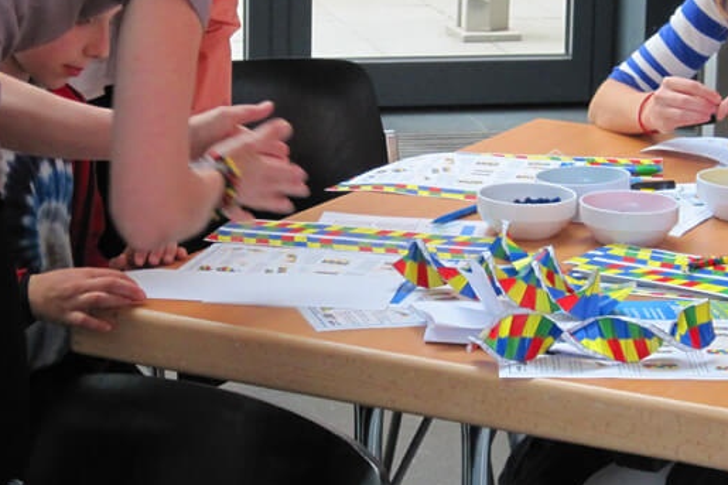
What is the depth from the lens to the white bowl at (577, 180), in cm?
237.9
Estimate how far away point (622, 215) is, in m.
2.12
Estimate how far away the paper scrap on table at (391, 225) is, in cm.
222.9
